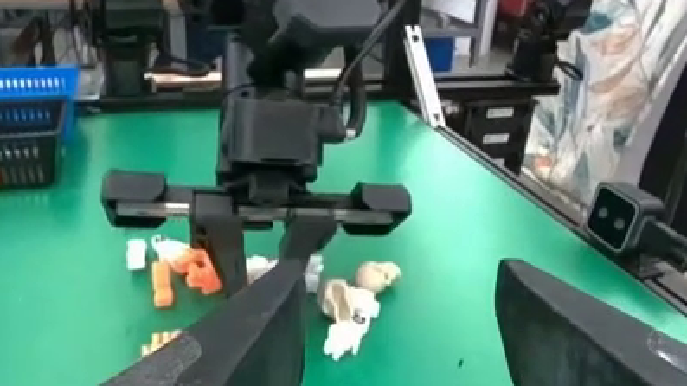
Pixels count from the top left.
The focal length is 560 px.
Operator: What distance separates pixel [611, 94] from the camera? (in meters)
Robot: Roughly 2.205 m
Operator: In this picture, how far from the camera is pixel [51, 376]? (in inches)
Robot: Roughly 12.0 in
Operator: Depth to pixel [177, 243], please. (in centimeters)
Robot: Roughly 41.9 cm
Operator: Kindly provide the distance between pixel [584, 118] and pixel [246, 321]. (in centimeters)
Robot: Roughly 255.3 cm
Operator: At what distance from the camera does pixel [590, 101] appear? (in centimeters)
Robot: Roughly 232.8 cm
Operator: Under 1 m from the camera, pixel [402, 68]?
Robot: Yes
